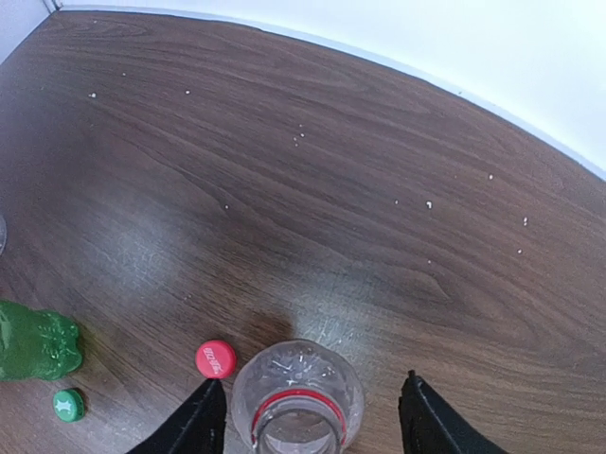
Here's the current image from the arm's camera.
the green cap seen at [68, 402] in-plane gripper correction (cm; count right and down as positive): -21, +13
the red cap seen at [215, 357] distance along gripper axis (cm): 10
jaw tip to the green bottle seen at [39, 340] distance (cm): 21
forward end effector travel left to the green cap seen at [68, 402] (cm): 5
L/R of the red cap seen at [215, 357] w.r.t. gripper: left
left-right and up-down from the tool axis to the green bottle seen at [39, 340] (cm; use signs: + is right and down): -20, +6
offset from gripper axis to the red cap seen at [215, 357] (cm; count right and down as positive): -7, +9
